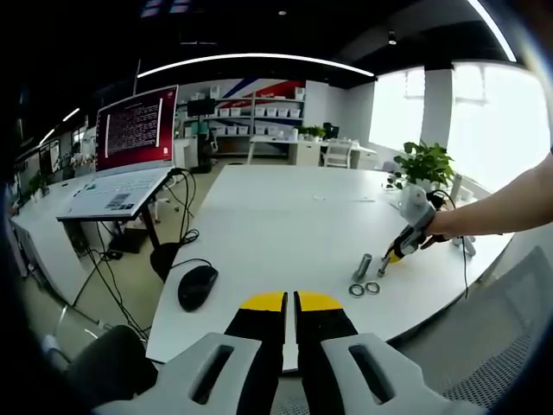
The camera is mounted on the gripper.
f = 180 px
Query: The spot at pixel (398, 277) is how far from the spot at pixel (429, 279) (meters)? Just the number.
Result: 0.100
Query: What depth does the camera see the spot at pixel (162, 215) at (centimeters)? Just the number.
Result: 207.3
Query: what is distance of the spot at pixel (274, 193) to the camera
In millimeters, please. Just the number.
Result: 784
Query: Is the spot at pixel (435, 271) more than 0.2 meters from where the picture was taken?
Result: yes
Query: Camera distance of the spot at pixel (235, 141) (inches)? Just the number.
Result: 187.6
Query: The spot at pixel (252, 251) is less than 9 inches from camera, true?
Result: no
